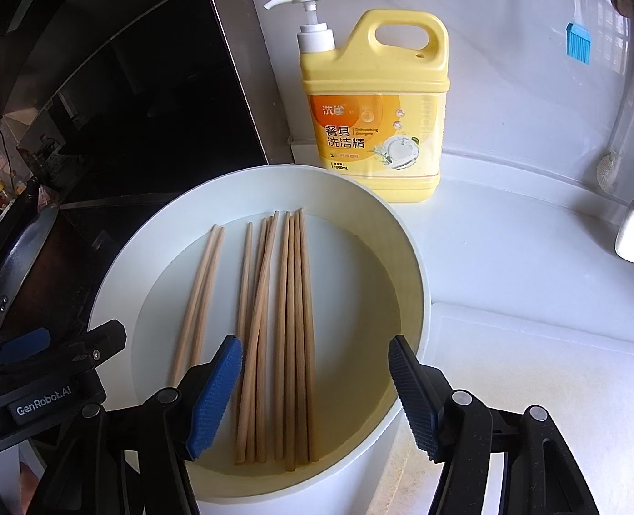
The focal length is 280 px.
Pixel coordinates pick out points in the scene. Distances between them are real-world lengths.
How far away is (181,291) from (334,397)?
0.185 metres

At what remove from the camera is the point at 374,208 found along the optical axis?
22.3cm

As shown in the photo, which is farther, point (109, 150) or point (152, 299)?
point (109, 150)

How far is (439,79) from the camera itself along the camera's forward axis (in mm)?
191

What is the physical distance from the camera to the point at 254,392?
0.193 metres

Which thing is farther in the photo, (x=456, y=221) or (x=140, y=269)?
(x=456, y=221)

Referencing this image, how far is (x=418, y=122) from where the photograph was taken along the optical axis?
22.9 centimetres

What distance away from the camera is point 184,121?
11.62 inches

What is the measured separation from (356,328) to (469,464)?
0.171 metres

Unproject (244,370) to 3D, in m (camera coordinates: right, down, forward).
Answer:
(-0.057, 0.088, 0.202)

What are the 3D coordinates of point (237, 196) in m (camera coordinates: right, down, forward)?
(-0.086, -0.067, 0.292)

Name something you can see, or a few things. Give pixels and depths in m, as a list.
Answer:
- white counter [518,248]: 0.254 m
- detergent jug [377,102]: 0.221 m

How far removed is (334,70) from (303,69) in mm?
30

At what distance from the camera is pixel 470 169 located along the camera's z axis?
31.6cm

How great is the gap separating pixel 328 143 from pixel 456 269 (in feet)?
0.592

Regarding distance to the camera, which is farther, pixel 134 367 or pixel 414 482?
pixel 134 367

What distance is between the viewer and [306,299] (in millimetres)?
231

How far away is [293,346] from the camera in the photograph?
208 millimetres
